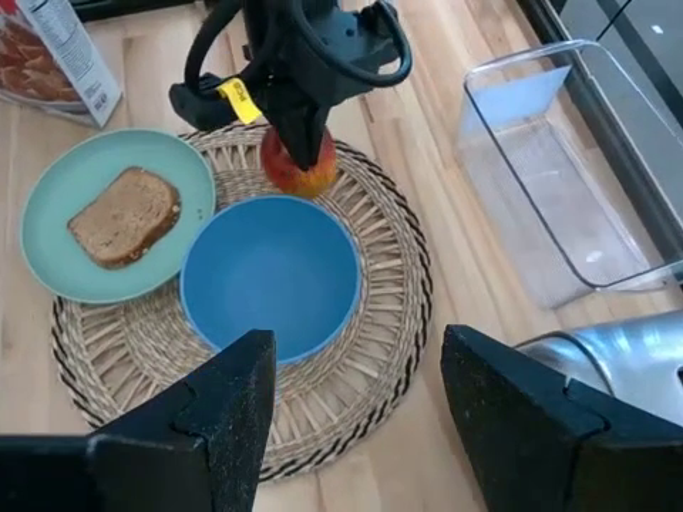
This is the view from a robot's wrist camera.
The surface at [241, 482] and the apple at pixel [320, 177] sit about 37.4 centimetres from each other.
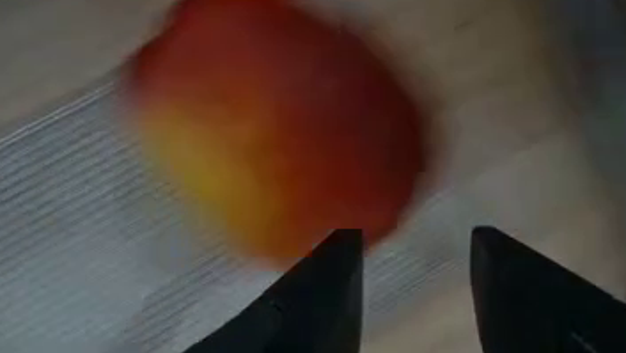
The surface at [444, 87] and the surface at [543, 227] sit about 6.7 centimetres from each other.
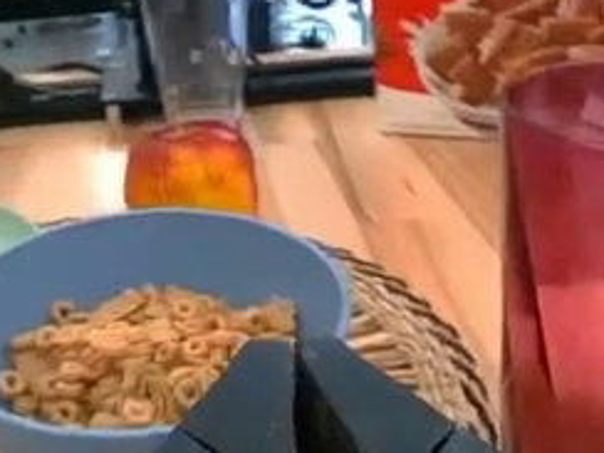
The surface at [441, 449] and the surface at [60, 273] sit about 29.6 centimetres from each other.
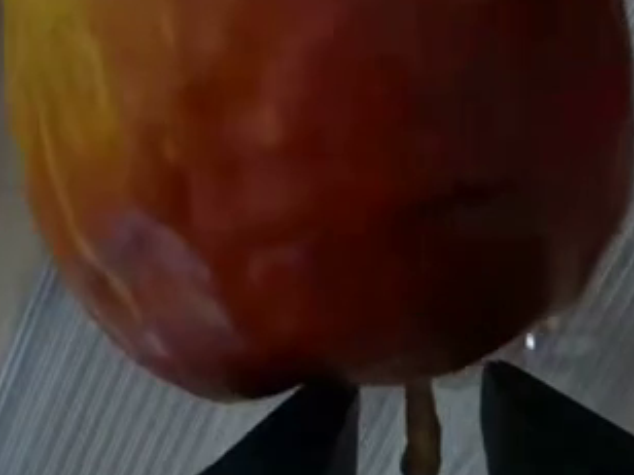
The surface at [315, 317] and the surface at [565, 151] sit about 4.2 centimetres from each other.
